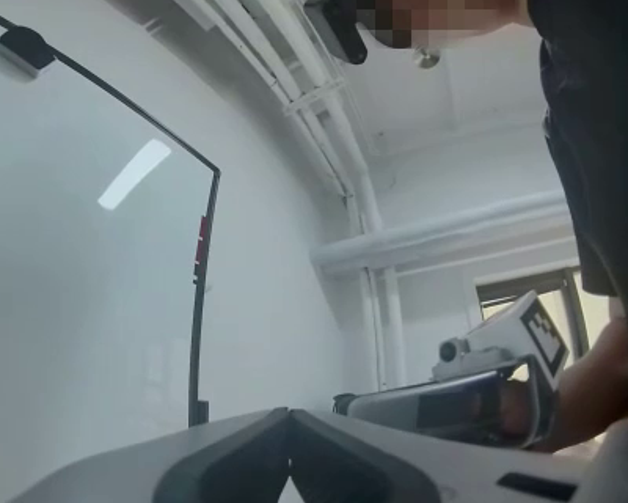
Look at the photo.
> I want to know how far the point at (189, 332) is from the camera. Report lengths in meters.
It's roughly 0.398m from the lens.
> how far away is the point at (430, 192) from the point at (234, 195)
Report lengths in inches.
About 65.4in apart.
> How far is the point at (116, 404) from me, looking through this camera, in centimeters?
I'd say 23.0cm.
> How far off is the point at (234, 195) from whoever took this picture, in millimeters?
Depth: 1173mm.
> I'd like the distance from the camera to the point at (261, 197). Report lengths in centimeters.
Depth: 141.5cm.
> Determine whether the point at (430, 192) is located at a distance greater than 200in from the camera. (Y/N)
N
